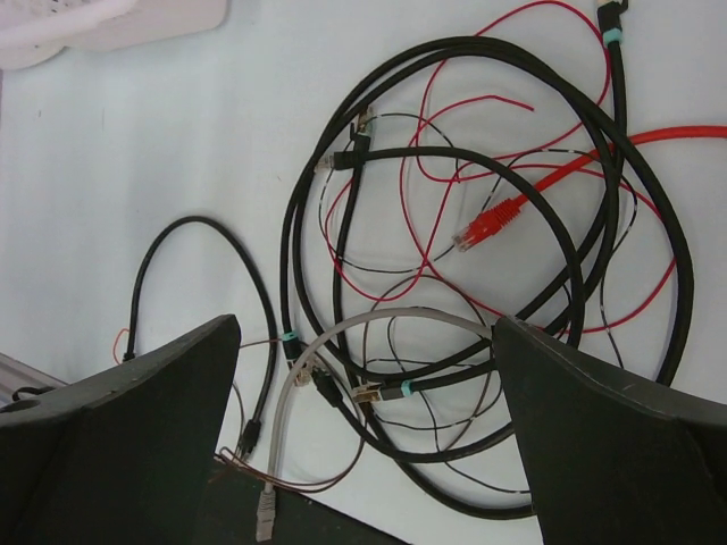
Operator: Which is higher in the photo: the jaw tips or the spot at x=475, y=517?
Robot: the jaw tips
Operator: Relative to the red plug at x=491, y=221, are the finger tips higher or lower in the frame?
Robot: lower
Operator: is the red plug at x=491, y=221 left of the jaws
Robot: no
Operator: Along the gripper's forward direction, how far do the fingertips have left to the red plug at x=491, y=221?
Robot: 4.5 inches
